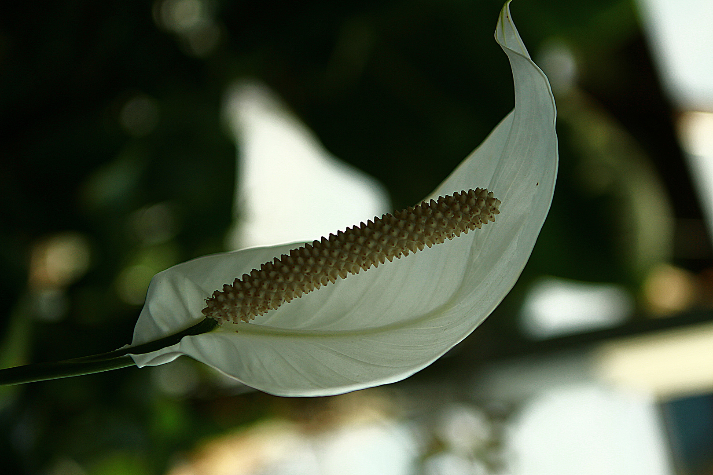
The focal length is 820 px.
In this image, the depth of the spadix bumps at pixel (350, 254) is roughly 138mm.
The distance of the spadix bumps at pixel (350, 254) from point (237, 356) is about 25mm.
The camera is separated from point (526, 151) by 136mm.
distance from point (526, 151) to point (486, 157) is roughly 7mm
The z-distance from the camera to point (237, 356) is 135mm.
The photo places point (486, 157) at a depth of 140mm.
